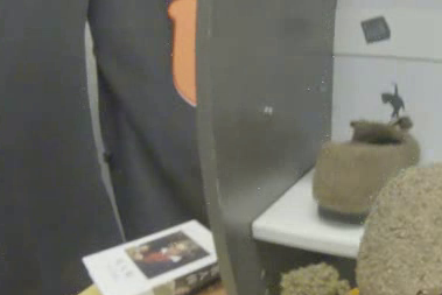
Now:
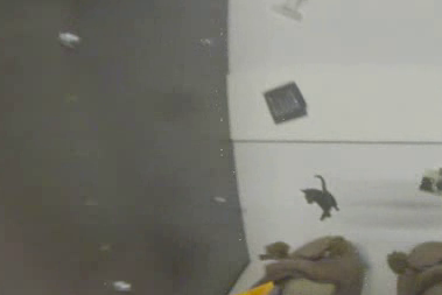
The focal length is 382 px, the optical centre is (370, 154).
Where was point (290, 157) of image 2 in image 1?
[375, 68]
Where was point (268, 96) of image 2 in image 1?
[364, 24]
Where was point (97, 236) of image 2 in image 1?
[262, 71]
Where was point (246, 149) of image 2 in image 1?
[344, 60]
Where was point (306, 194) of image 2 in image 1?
[383, 96]
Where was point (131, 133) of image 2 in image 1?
[287, 23]
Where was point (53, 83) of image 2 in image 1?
out of view
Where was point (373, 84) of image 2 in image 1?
[437, 22]
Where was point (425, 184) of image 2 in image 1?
out of view
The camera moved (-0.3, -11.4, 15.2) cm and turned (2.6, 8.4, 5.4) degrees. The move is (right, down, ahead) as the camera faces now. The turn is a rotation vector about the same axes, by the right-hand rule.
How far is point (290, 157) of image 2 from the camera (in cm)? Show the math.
Same point in image 1: (375, 68)
Lens distortion: too large to triangulate
Depth: about 37.3 cm
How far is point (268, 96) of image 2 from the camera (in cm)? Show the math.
Same point in image 1: (364, 24)
Lens distortion: too large to triangulate
Depth: about 35.8 cm
